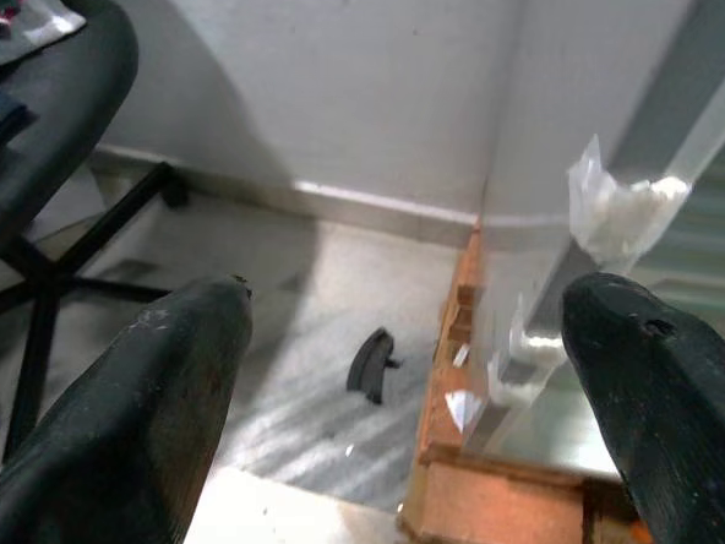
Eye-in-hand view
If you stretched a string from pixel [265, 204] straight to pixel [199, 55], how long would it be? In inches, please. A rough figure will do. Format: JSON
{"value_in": 12}
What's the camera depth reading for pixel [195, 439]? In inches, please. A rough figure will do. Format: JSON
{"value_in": 3}
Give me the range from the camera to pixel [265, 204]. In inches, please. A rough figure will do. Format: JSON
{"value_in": 39}
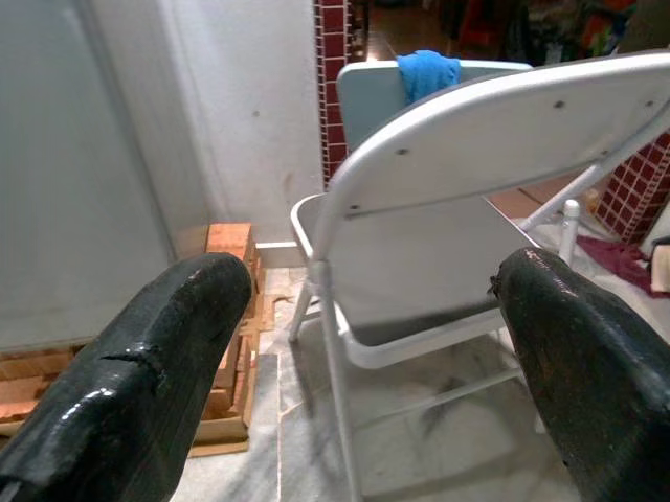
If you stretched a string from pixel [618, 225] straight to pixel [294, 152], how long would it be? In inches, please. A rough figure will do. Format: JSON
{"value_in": 40}
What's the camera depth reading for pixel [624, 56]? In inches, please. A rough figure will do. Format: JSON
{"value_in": 14}
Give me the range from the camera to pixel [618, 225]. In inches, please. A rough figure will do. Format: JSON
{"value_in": 50}
